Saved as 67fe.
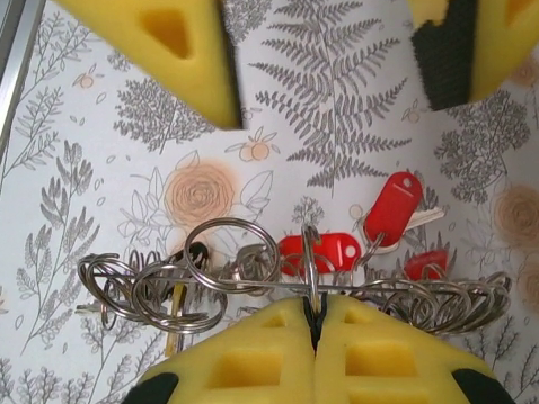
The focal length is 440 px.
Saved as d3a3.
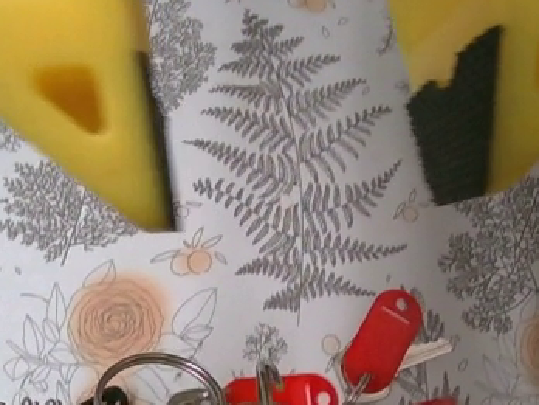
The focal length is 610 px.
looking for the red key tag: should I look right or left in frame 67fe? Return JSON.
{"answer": "right"}
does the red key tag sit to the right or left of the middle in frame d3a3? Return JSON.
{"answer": "right"}
